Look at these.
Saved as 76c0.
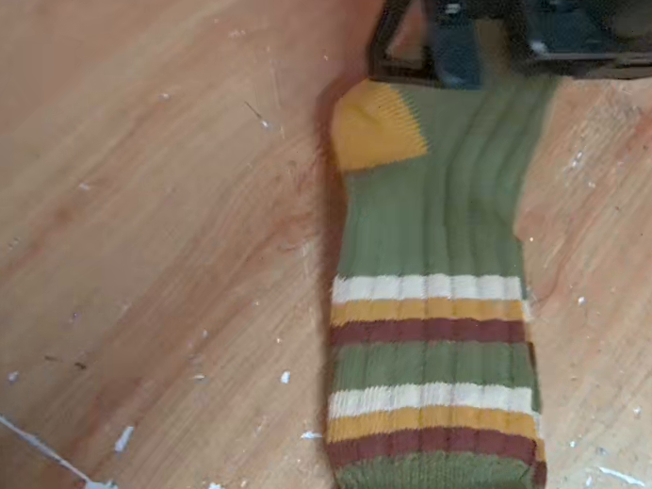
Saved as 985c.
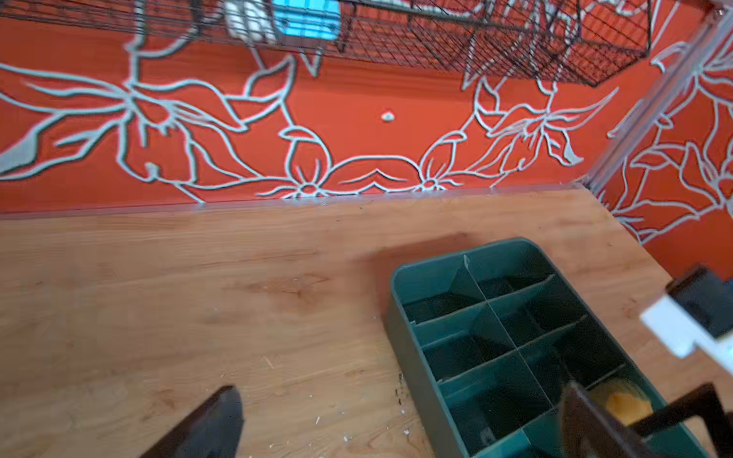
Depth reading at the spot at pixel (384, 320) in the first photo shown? Approximately 28.1 centimeters.
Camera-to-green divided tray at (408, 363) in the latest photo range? Approximately 35.6 centimeters.
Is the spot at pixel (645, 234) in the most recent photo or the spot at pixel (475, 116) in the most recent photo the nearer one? The spot at pixel (475, 116) in the most recent photo.
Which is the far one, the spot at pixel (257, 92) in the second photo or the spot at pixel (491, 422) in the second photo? The spot at pixel (257, 92) in the second photo.
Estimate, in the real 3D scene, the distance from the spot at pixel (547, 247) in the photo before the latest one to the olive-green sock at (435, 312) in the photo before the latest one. Approximately 7.2 centimeters.
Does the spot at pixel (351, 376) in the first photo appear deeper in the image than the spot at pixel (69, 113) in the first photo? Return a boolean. False
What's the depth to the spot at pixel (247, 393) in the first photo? Approximately 27.8 centimeters.
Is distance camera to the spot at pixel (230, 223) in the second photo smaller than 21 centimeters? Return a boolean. False
